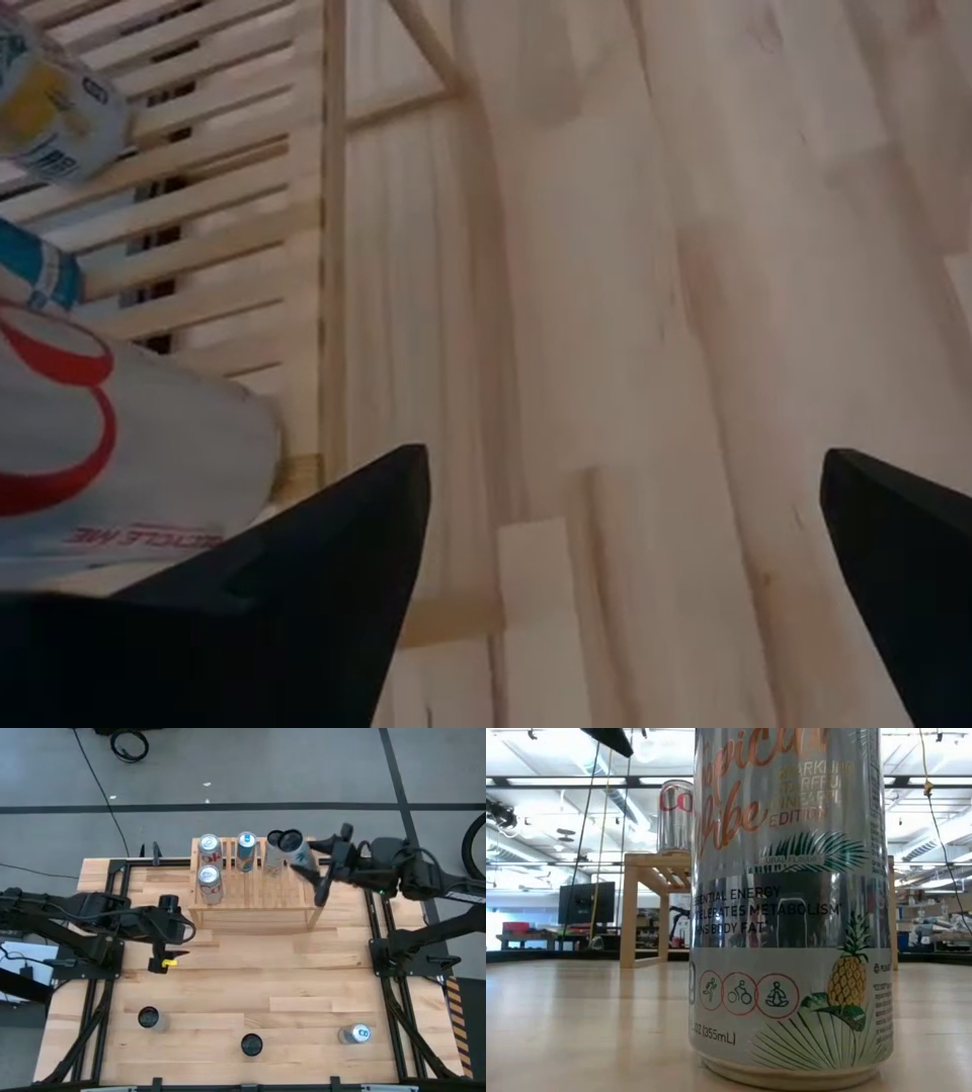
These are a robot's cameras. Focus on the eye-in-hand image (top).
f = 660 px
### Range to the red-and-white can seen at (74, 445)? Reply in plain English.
Roughly 15.4 centimeters from the viewpoint.

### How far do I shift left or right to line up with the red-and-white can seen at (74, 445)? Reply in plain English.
Should be 13.1 centimeters to the left.

